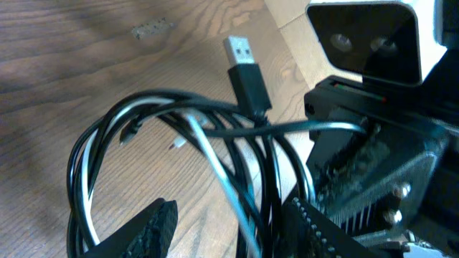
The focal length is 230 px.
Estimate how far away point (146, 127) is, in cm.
26.4
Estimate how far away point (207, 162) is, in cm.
32.3
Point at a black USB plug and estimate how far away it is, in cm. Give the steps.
Pixel: (246, 77)
Opposite edges: (230, 81), (261, 71)
Span in pixels = √((261 − 230)² + (81 − 71)²) = 33 px
Physical span ≈ 1.4 cm
Distance = focal length × physical span / span in pixels = 230 × 1.4 / 33 = 9.8 cm
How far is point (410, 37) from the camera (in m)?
0.076
